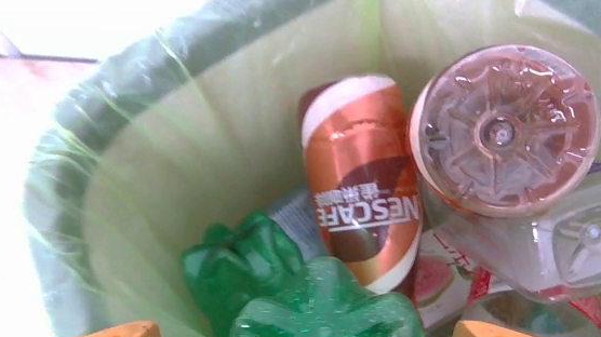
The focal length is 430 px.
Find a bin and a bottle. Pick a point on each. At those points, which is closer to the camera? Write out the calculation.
Bin: at (175, 140), depth ~ 20.0 cm
Bottle: at (505, 135), depth ~ 14.2 cm
Compare the depths: 14.2 < 20.0
Answer: bottle
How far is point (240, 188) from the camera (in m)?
0.27
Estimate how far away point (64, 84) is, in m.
0.58
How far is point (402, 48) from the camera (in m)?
0.24
